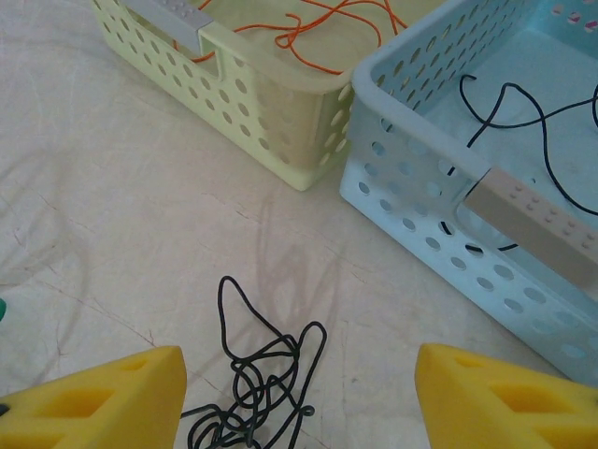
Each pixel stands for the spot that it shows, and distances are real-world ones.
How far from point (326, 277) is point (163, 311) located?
0.082m

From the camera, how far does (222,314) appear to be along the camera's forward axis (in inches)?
6.93

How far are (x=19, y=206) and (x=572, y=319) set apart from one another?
0.269 m

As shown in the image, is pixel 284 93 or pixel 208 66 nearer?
pixel 284 93

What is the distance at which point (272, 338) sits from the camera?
17.3 centimetres

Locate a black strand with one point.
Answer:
(509, 102)

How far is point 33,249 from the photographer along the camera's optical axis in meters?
0.186

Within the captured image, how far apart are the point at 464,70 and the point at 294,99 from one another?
17.8 cm

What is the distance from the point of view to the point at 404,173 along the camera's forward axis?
0.521ft

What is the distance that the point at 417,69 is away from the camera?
0.617 feet

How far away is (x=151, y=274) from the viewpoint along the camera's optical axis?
0.604ft

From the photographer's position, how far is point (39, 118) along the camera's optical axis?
0.754 feet

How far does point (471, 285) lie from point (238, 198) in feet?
0.428

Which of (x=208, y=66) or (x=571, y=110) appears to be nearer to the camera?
(x=208, y=66)

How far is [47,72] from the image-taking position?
25.1cm

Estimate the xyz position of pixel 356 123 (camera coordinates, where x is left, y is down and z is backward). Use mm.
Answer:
(-27, -45, -160)

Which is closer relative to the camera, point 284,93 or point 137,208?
point 284,93

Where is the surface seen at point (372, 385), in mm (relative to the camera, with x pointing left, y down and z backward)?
(-35, 73, -166)
